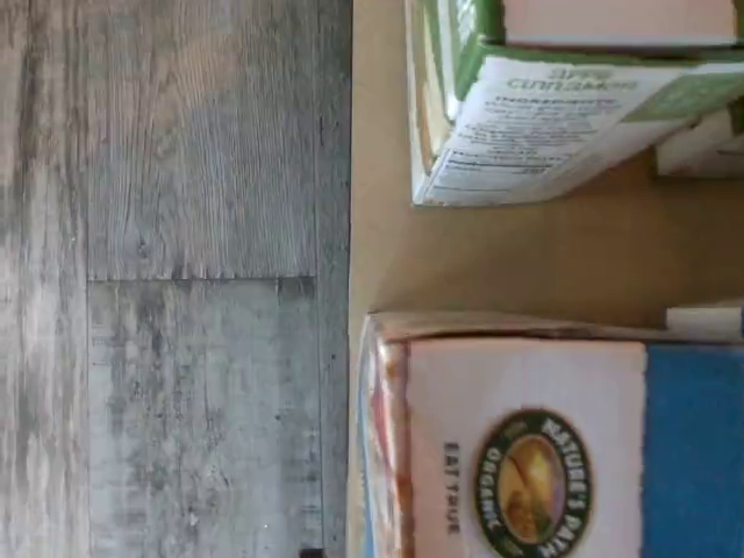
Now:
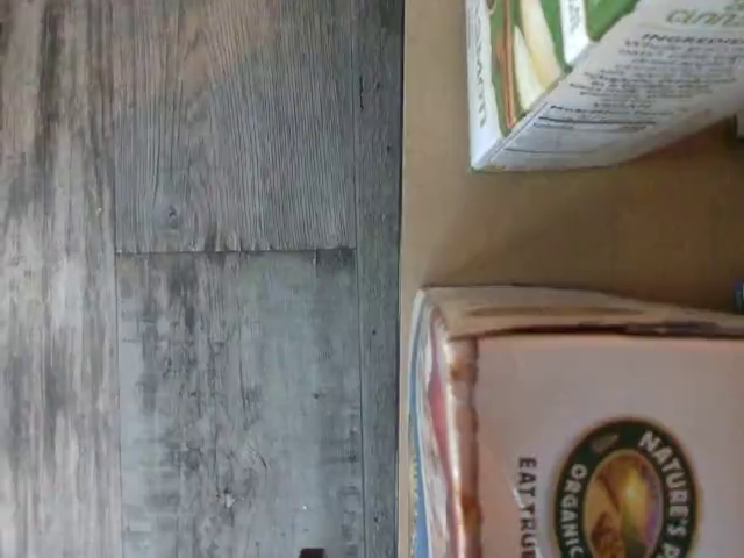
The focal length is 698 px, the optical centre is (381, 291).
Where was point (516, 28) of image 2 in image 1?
[425, 83]
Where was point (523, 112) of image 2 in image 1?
[434, 156]
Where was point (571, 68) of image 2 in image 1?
[453, 121]
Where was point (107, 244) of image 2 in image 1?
[80, 272]
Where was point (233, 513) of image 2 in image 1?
[196, 531]
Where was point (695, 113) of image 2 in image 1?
[584, 157]
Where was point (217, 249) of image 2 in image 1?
[185, 277]
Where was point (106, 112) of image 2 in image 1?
[81, 148]
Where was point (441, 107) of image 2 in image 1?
[386, 147]
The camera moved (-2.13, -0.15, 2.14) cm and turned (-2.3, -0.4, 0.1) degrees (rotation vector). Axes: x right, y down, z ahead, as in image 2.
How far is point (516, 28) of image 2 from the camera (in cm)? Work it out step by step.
Match in image 1: (425, 83)
Lens distortion: small
Corrected for the turn = (425, 83) rotated by (2.3, 0.4, -0.1) degrees = (430, 52)
Disparity in x = 430 − 516 = -86 px
Pixels from centre = 430 − 381 = 49 px
Depth = (focal length × move right − pixels from centre × move ahead) / disparity = (698 × (-2.13) − 49 × 2.14) / (-86) = (-1486.74 − 104.86) / (-86) = -1591.6 / (-86) = 18.5 cm
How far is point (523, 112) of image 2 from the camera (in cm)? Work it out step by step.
Match in image 1: (434, 156)
Lens distortion: small
Corrected for the turn = (434, 156) rotated by (2.3, 0.4, -0.1) degrees = (439, 127)
Disparity in x = 439 − 523 = -84 px
Pixels from centre = 439 − 381 = 58 px
Depth = (focal length × move right − pixels from centre × move ahead) / disparity = (698 × (-2.13) − 58 × 2.14) / (-84) = (-1486.74 − 124.12) / (-84) = -1610.86 / (-84) = 19.2 cm
